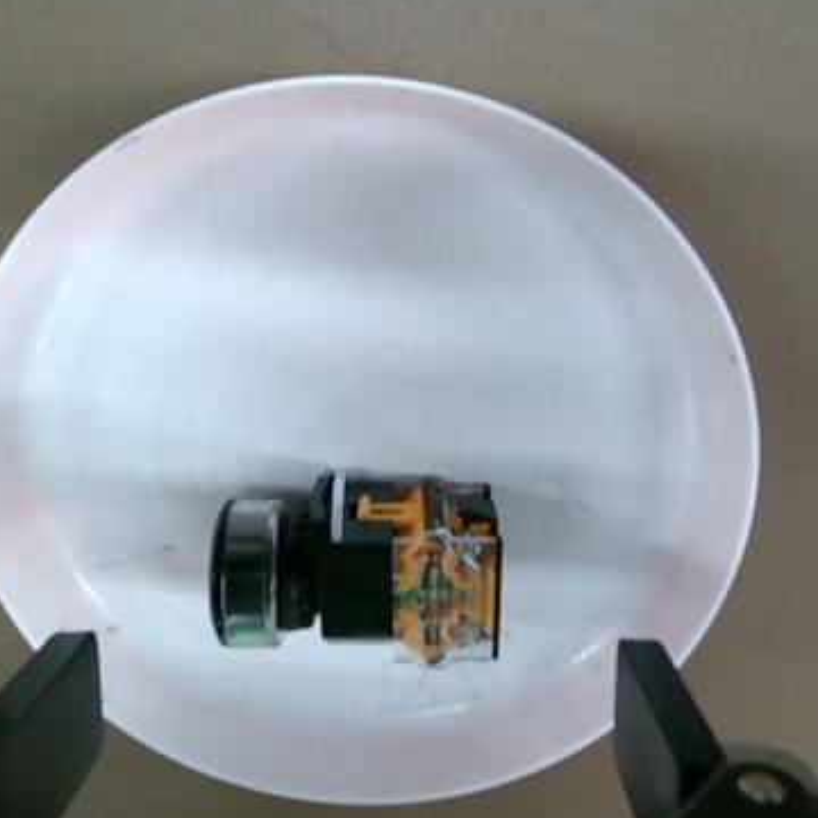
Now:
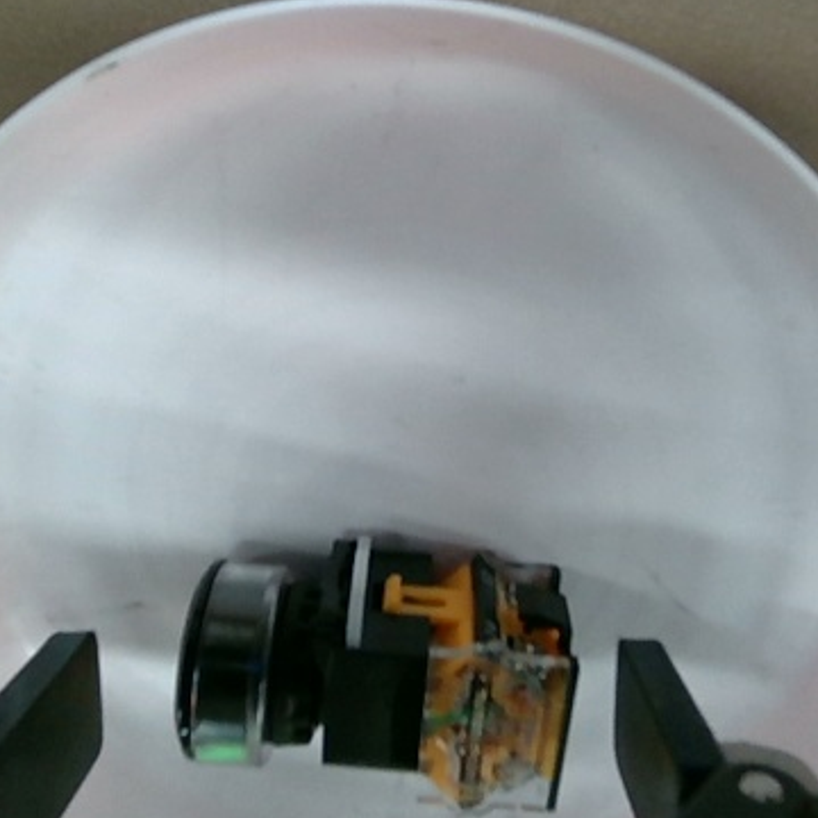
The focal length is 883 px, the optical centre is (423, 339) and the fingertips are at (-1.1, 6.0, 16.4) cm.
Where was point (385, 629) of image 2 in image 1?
[359, 530]
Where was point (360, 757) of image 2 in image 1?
[350, 632]
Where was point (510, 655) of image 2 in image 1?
[452, 538]
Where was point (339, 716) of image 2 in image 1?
[331, 599]
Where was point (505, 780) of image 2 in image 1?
[459, 639]
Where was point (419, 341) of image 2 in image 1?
[368, 321]
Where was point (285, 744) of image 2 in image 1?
[293, 628]
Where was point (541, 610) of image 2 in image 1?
[476, 510]
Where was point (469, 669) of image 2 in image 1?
[423, 551]
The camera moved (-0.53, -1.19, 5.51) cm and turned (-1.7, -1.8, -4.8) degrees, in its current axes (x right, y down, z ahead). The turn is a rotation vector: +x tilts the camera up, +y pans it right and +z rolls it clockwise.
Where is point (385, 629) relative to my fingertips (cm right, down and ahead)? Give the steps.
In image 1: (359, 530)
Lens distortion: small
Without the rotation = (359, 530) rotated by (1.7, 1.8, 4.8) degrees = (373, 498)
Parallax in y = 498 - 629 = -131 px
Pixels from centre = 498 - 339 = 159 px
Depth = (focal length * move down - pixels from centre * move ahead) / parallax = (883 * (-1.19) - 159 * 5.51) / (-131) = (-1050.77 - 876.09) / (-131) = -1926.86 / (-131) = 14.7 cm
Right of the camera = (x - centre x) * depth / focal length = (385 - 423) * 14.7 / 883 = -0.6 cm
Down from the camera = (y - centre y) * depth / focal length = (629 - 339) * 14.7 / 883 = 4.8 cm
Offset = (right, down, depth) - fingertips = (-0.6, 4.8, 14.7) - (-1.1, 6.0, 16.4) = (0.5, -1.2, -1.7) cm
If I closed now, would that point be between the fingertips? maybe
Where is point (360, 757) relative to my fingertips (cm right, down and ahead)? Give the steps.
In image 1: (350, 632)
Lens distortion: small
Without the rotation = (350, 632) rotated by (1.7, 1.8, 4.8) degrees = (356, 597)
Parallax in y = 597 - 757 = -160 px
Pixels from centre = 597 - 339 = 258 px
Depth = (focal length * move down - pixels from centre * move ahead) / parallax = (883 * (-1.19) - 258 * 5.51) / (-160) = (-1050.77 - 1421.58) / (-160) = -2472.35 / (-160) = 15.5 cm
Right of the camera = (x - centre x) * depth / focal length = (360 - 423) * 15.5 / 883 = -1.1 cm
Down from the camera = (y - centre y) * depth / focal length = (757 - 339) * 15.5 / 883 = 7.3 cm
Offset = (right, down, depth) - fingertips = (-1.1, 7.3, 15.5) - (-1.1, 6.0, 16.4) = (0.0, 1.3, -0.9) cm
If I closed now, would that point be between the fingertips? maybe
